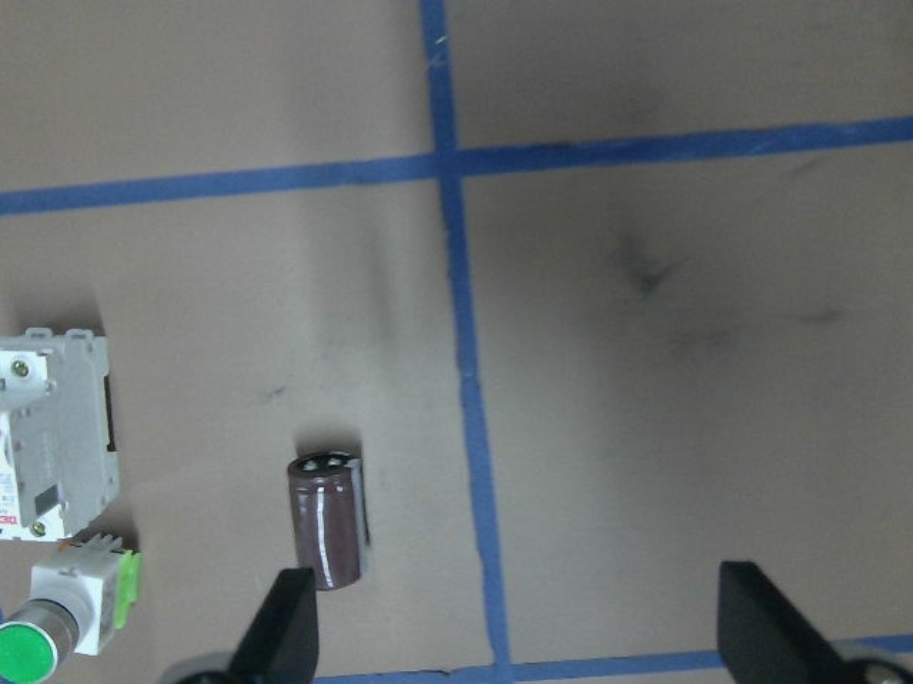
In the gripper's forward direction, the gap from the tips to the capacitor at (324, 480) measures 0.107 m.
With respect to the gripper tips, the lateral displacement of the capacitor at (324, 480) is 0.068 m to the left.
